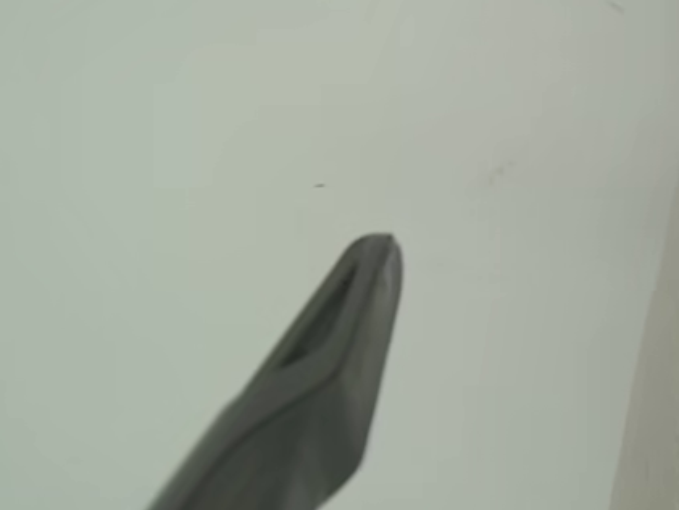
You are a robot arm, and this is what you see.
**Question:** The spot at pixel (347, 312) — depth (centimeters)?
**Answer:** 9.9 centimeters, roughly.

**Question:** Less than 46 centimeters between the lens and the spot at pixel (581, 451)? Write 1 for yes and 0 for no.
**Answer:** 0

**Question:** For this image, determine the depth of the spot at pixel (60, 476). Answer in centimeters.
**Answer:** The depth is 96.8 centimeters.

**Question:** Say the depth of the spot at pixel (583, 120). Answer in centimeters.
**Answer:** 64.8 centimeters from the camera.

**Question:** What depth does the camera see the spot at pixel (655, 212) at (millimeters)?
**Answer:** I'd estimate 689 millimeters.

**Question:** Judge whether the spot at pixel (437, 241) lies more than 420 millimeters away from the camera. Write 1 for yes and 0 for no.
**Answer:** 1

